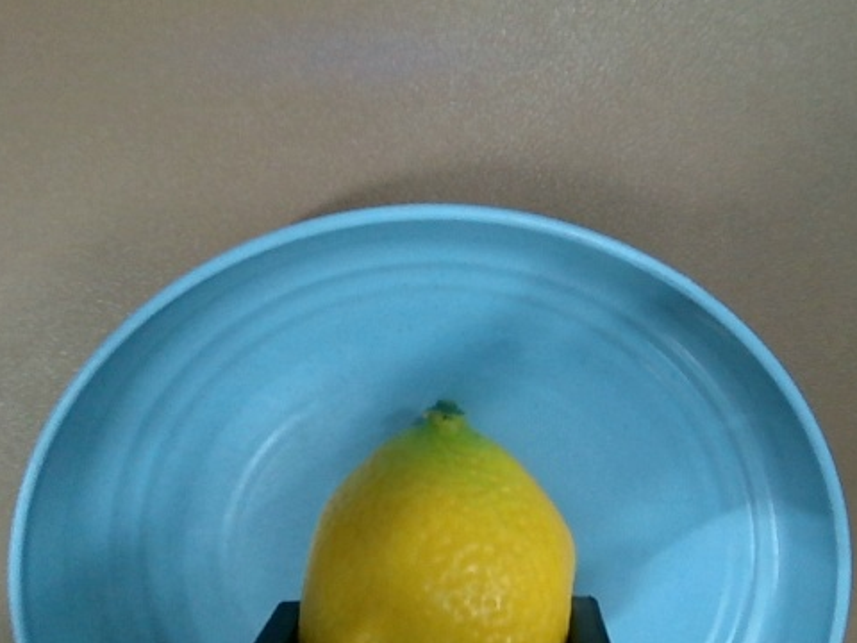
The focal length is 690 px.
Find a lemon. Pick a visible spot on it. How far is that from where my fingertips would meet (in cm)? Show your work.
Where the fingertips would meet: pixel (437, 626), depth ≈ 16.4 cm
Lemon: pixel (440, 559), depth ≈ 12.6 cm
Ahead = object depth - fingertip depth = 12.6 - 16.4 = -3.8 cm
Right of the fingertips ≈ 0.3 cm
Down from the fingertips ≈ -2.6 cm
Total distance = √(ahead² + right² + down²) = √((-3.8)² + 0.3² + (-2.6)²) = 4.6 cm
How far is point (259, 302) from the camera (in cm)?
14.9
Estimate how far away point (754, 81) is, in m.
0.146
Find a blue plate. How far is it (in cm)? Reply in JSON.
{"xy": [199, 443], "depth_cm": 16.0}
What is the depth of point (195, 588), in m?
0.170
